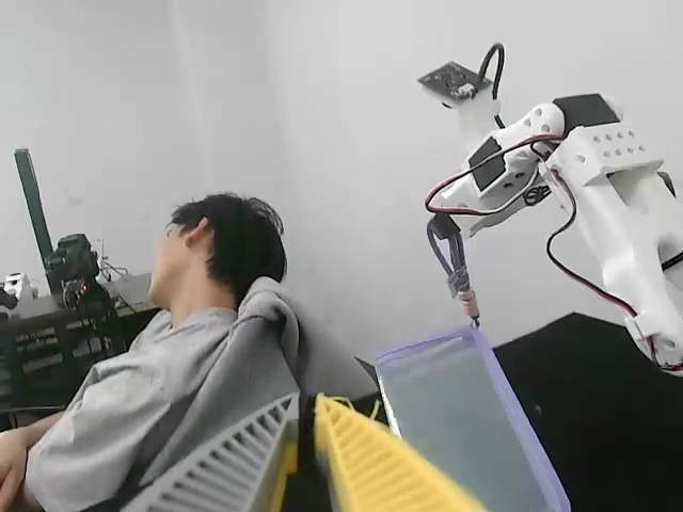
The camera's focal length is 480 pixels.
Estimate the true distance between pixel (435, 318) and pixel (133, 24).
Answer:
173.1 centimetres
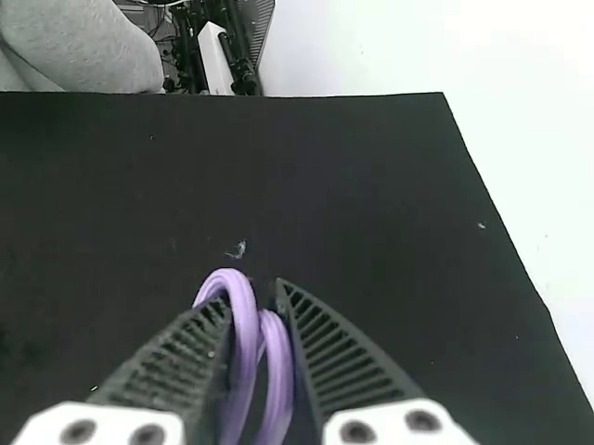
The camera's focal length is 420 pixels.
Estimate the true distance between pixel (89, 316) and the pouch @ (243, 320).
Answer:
24.9 centimetres
